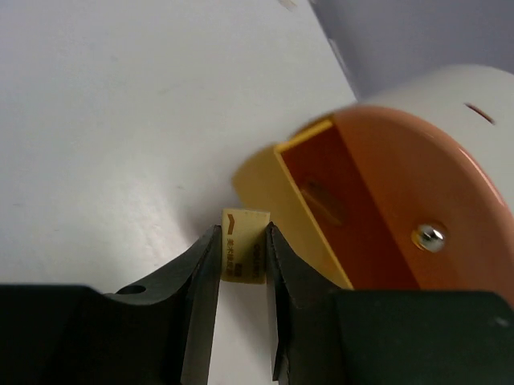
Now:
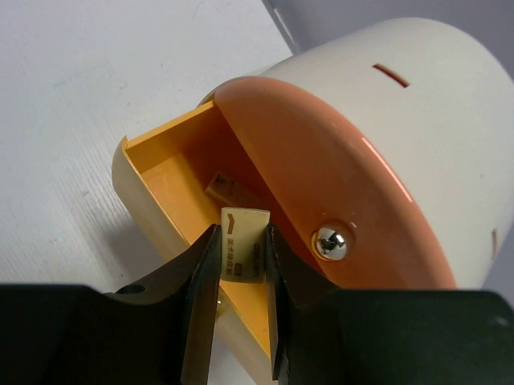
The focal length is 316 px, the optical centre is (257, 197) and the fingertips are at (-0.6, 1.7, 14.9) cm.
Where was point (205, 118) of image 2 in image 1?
[319, 133]
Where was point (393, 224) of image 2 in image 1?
[486, 224]
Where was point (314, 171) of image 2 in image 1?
[420, 179]
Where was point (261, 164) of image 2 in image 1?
[367, 172]
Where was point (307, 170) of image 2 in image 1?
[413, 178]
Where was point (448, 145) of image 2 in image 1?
out of view
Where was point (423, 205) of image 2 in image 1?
[512, 209]
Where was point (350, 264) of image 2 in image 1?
[446, 256]
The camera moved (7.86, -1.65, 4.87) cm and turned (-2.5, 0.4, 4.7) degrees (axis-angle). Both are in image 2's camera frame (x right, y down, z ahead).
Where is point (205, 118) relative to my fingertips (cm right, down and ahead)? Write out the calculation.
Match in image 1: (319, 133)
Lens distortion: small
With the camera's turn undone = (319, 133) rotated by (2.5, -0.4, -4.7) degrees = (311, 114)
Parallax in x = 311 - 205 = 106 px
Pixels from centre = 311 - 257 = 54 px
Depth = (focal length * move right - pixels from centre * move ahead) / parallax = (316 * 7.86 - 54 * 4.87) / 106 = (2483.76 - 262.98) / 106 = 2220.78 / 106 = 21.0 cm
Right of the camera = (x - centre x) * depth / focal length = (205 - 257) * 21.0 / 316 = -3.5 cm
Down from the camera = (y - centre y) * depth / focal length = (118 - 197) * 21.0 / 316 = -5.2 cm
From the fingertips = (right, down, depth) - fingertips = (-3.5, -5.2, 21.0) - (-0.6, 1.7, 14.9) = (-2.9, -6.9, 6.1) cm
Between the fingers? no
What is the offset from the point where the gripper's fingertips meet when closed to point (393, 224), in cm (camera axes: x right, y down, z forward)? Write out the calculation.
Match in image 1: (486, 224)
Lens distortion: small
With the camera's turn undone = (486, 224) rotated by (2.5, -0.4, -4.7) degrees = (483, 191)
Parallax in x = 483 - 393 = 90 px
Pixels from centre = 483 - 257 = 226 px
Depth = (focal length * move right - pixels from centre * move ahead) / parallax = (316 * 7.86 - 226 * 4.87) / 90 = (2483.76 - 1100.62) / 90 = 1383.14 / 90 = 15.4 cm
Right of the camera = (x - centre x) * depth / focal length = (393 - 257) * 15.4 / 316 = 6.6 cm
Down from the camera = (y - centre y) * depth / focal length = (224 - 197) * 15.4 / 316 = 1.3 cm
From the fingertips = (right, down, depth) - fingertips = (6.6, 1.3, 15.4) - (-0.6, 1.7, 14.9) = (7.2, -0.4, 0.5) cm
Between the fingers? no
